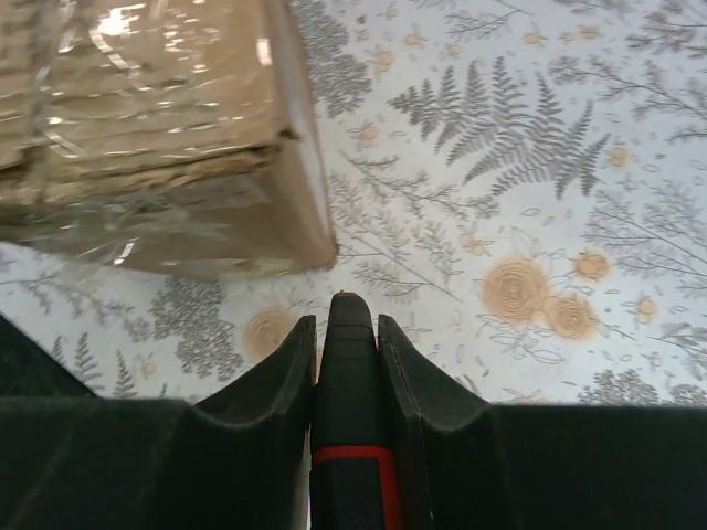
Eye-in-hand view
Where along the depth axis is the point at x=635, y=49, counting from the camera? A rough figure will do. 31 cm
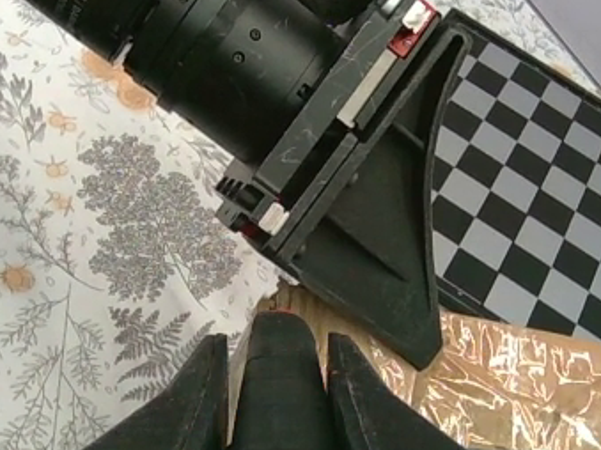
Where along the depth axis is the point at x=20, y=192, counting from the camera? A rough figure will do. 49 cm
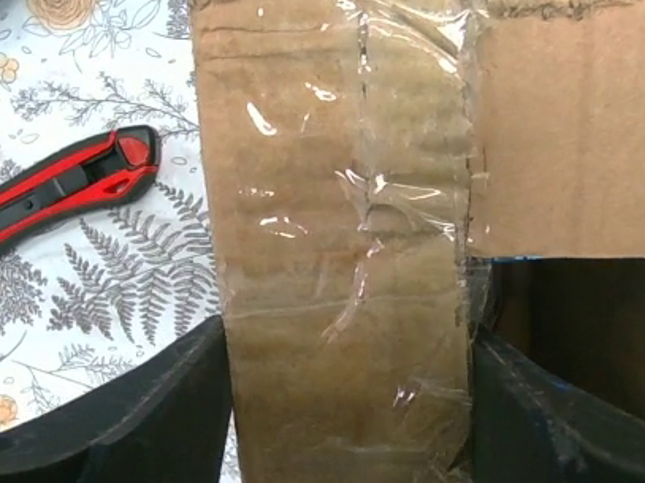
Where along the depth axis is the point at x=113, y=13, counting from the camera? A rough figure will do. 34 cm
